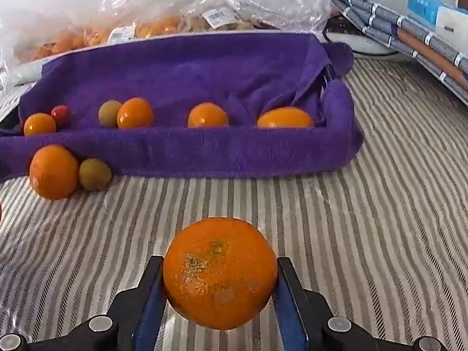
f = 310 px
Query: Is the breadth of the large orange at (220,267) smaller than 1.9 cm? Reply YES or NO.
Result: NO.
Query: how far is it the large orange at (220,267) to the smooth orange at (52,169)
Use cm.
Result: Estimated: 16.5 cm.
